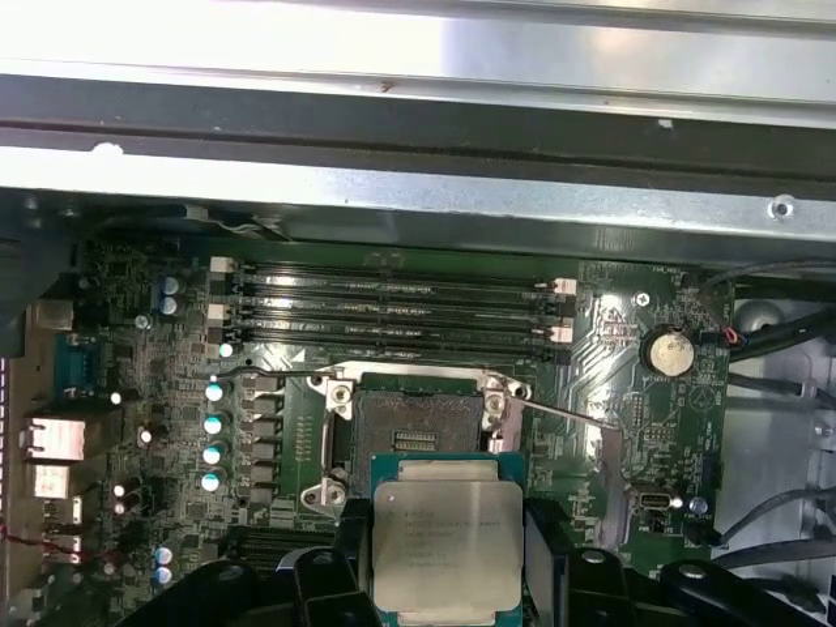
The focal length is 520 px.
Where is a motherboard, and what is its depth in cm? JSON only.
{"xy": [239, 372], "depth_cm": 23.9}
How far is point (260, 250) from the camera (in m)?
0.237
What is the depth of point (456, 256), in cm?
23.6
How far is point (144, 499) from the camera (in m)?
0.234
